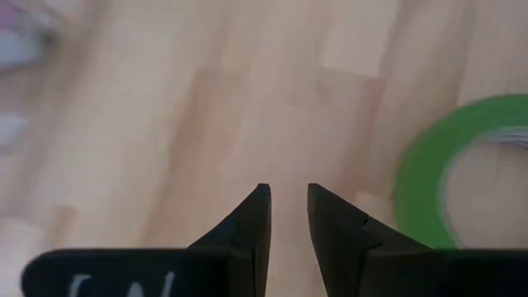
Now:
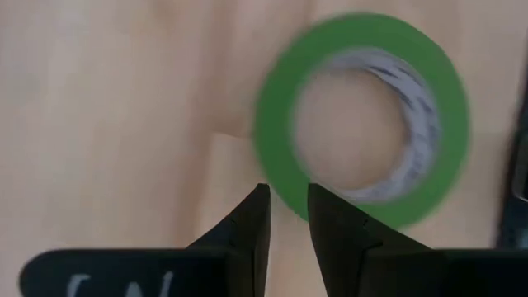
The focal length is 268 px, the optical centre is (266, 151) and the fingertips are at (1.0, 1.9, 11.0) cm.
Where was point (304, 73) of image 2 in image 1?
[456, 145]
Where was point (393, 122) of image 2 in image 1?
out of view
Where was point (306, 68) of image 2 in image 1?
[457, 141]
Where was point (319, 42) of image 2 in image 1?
[470, 121]
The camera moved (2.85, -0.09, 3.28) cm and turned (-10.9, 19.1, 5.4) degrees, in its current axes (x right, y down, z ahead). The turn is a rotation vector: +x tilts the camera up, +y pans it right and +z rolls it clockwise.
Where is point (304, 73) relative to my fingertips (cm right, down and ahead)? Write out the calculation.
Same point in image 1: (456, 145)
Lens distortion: small
Corrected for the turn = (456, 145) rotated by (10.9, -19.1, -5.4) degrees = (344, 86)
Disparity in x = 344 − 304 = 40 px
Pixels from centre = 344 − 266 = 78 px
Depth = (focal length × move right − pixels from centre × move ahead) ÷ disparity = (268 × 2.85 − 78 × 3.28) ÷ 40 = (763.8 − 255.84) ÷ 40 = 507.96 ÷ 40 = 12.7 cm
Right of the camera = (x − centre x) × depth ÷ focal length = (304 − 266) × 12.7 ÷ 268 = 1.8 cm
Down from the camera = (y − centre y) × depth ÷ focal length = (73 − 151) × 12.7 ÷ 268 = -3.7 cm
From the fingertips = (right, down, depth) − fingertips = (1.8, -3.7, 12.7) − (1.0, 1.9, 11.0) = (0.8, -5.6, 1.7) cm
If I closed now, would that point be between the fingertips? no
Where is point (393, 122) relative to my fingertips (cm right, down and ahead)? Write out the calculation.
Same point in image 1: out of view, so can't triangulate
Depth by eye ≈ 15.7 cm
Right of the camera = (x − centre x) × depth ÷ focal length = (393 − 266) × 15.7 ÷ 268 = 7.4 cm
Down from the camera = (y − centre y) × depth ÷ focal length = (122 − 151) × 15.7 ÷ 268 = -1.7 cm
From the fingertips = (right, down, depth) − fingertips = (7.4, -1.7, 15.7) − (1.0, 1.9, 11.0) = (6.4, -3.6, 4.7) cm
If I closed now, would that point be between the fingertips? no
